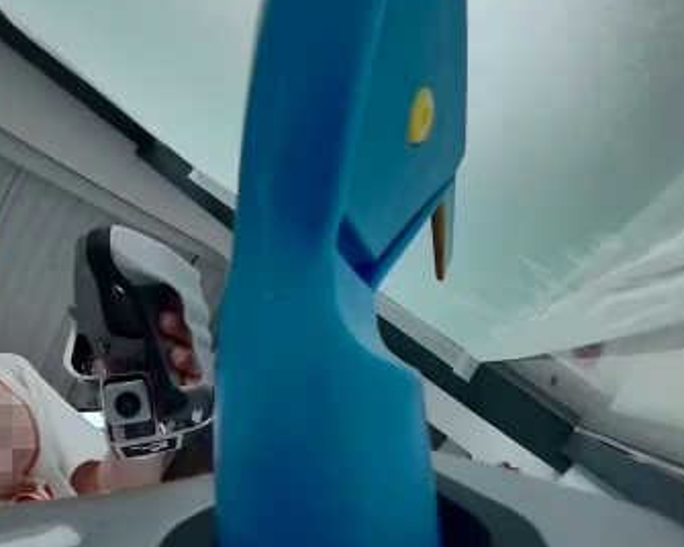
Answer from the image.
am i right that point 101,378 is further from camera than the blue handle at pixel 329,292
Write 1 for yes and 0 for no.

1

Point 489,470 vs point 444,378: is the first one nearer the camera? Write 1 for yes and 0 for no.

1

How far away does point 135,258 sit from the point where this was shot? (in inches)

5.8

